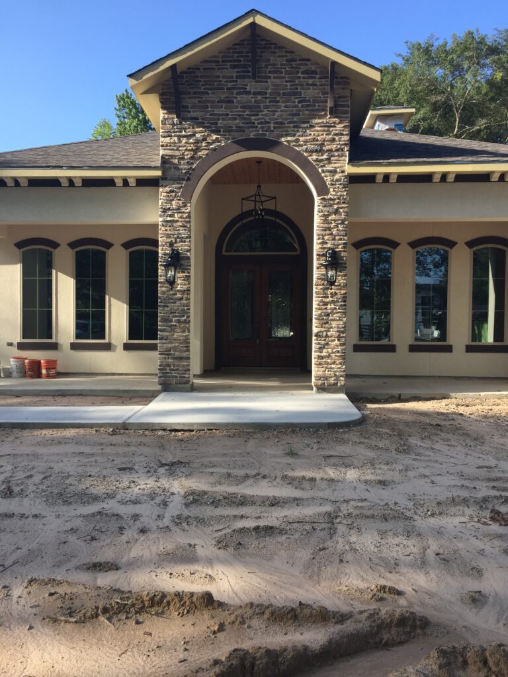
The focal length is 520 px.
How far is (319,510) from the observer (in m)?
4.34

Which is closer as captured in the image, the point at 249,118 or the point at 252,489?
the point at 252,489

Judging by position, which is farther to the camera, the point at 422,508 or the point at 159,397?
the point at 159,397

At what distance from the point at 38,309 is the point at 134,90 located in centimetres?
545

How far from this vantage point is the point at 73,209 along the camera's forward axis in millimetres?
10195

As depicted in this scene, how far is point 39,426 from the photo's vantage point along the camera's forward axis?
716 centimetres

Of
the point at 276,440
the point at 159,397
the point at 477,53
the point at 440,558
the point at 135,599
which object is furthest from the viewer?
the point at 477,53

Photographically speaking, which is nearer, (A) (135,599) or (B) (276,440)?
(A) (135,599)

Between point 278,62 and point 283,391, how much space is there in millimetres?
5984

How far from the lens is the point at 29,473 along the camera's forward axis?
5.21m

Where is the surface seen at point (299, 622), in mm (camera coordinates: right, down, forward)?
(246, 1519, 2801)

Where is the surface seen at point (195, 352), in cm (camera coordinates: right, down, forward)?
(-124, 29, 1109)

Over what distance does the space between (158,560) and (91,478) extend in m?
1.88

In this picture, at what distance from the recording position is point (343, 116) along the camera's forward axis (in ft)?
30.7

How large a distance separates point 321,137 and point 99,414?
6.11 meters

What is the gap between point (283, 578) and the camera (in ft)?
10.7

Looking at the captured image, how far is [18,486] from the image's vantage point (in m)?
4.84

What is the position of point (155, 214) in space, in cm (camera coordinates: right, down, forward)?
(-188, -237, 1001)

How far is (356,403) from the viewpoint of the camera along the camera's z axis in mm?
9336

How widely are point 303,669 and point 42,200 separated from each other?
9876mm

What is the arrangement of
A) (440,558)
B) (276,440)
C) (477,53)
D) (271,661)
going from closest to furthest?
(271,661) < (440,558) < (276,440) < (477,53)

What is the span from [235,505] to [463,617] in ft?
6.75

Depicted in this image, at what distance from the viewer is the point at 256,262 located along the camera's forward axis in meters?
13.1
